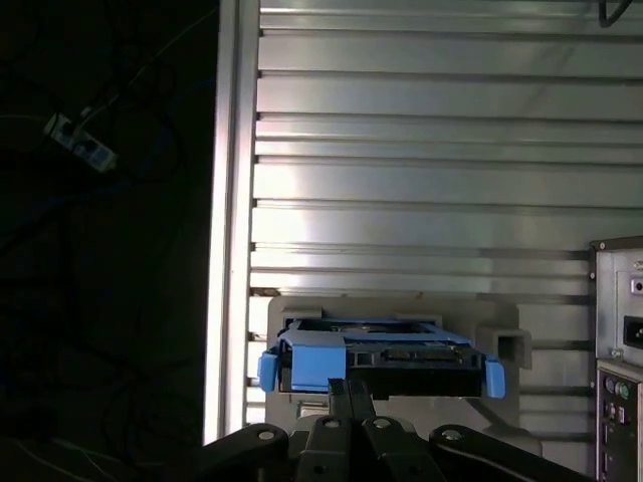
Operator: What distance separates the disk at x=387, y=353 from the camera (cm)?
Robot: The camera is 19.7cm from the disk at x=387, y=353.
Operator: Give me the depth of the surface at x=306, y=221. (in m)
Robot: 0.355m, roughly.
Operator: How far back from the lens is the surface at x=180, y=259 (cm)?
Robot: Estimated at 118.2cm.
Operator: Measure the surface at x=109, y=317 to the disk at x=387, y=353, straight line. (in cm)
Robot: Approximately 118.9cm.
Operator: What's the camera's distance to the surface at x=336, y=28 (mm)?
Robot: That's 363mm.
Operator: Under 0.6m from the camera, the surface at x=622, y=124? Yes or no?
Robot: Yes
